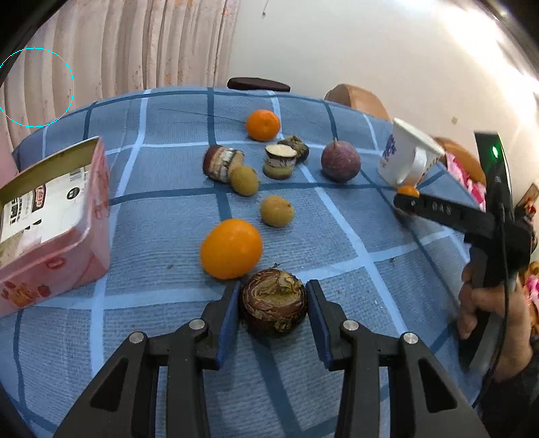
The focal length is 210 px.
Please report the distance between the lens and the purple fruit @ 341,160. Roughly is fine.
22 cm
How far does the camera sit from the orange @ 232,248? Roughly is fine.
12 cm
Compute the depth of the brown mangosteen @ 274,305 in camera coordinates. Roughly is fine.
10 cm
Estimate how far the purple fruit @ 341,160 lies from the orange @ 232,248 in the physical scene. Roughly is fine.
17 cm
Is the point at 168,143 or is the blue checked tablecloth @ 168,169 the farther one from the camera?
the point at 168,143
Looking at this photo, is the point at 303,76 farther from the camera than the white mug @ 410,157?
yes
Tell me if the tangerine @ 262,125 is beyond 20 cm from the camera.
yes
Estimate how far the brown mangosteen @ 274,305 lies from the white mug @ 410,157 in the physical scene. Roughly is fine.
28 cm
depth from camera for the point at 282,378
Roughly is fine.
10 cm
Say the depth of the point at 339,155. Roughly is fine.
22 cm
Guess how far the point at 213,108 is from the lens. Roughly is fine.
26 cm
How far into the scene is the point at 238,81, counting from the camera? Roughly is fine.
156 cm
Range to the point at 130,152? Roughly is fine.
21 cm
